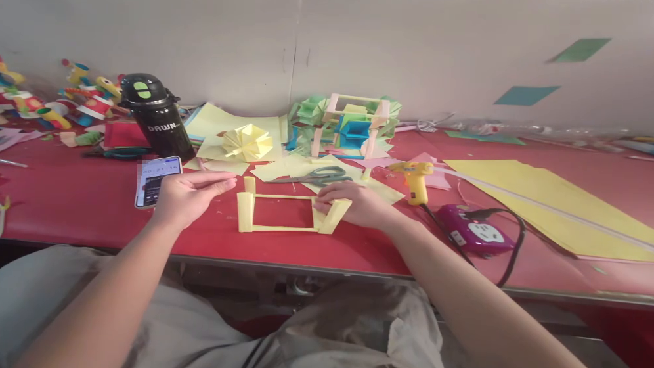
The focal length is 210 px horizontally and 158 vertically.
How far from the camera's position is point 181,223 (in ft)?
0.728

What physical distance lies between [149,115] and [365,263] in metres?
0.508

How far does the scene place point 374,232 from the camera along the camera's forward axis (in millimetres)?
369

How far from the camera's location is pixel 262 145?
0.443 metres

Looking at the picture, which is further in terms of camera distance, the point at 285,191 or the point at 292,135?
the point at 292,135

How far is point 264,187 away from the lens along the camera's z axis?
0.406 metres

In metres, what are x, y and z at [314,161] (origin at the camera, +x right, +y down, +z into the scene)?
(-0.033, -0.071, 0.503)

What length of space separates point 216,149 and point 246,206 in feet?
0.963

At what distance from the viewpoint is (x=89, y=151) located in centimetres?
37.7

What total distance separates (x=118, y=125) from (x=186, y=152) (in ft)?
0.664

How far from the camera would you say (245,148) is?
425mm

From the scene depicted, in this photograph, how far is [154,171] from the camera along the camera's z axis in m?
0.325

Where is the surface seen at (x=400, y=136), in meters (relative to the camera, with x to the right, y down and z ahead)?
(0.215, -0.199, 0.721)

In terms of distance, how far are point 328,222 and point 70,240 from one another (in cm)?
40.9

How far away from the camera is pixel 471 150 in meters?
0.729

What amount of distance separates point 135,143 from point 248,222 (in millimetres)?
446

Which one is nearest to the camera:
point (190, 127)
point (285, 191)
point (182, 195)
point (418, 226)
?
point (182, 195)

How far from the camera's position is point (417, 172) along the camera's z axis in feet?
1.418

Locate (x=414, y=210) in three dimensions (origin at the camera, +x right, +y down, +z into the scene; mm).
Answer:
(153, 65, 449)

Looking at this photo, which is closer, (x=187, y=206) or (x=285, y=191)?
(x=187, y=206)

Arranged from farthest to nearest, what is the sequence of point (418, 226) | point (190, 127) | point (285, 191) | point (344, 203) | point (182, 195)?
1. point (190, 127)
2. point (285, 191)
3. point (418, 226)
4. point (344, 203)
5. point (182, 195)

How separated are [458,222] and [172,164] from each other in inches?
20.95
